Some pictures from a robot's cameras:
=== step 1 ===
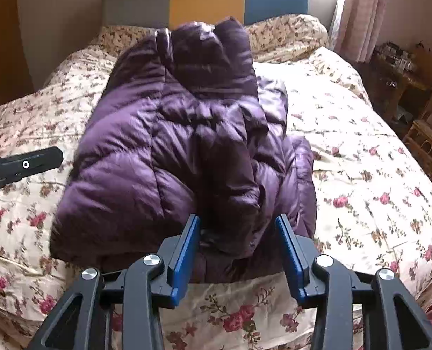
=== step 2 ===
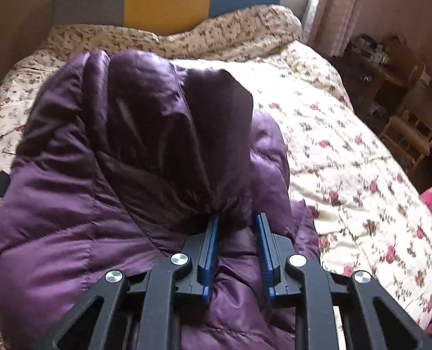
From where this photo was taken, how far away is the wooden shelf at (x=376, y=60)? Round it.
106 cm

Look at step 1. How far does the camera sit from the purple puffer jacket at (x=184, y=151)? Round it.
15 cm

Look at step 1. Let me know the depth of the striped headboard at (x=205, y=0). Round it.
79 cm

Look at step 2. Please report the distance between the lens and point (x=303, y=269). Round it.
7 cm

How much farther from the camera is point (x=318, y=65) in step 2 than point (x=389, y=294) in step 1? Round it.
64 cm

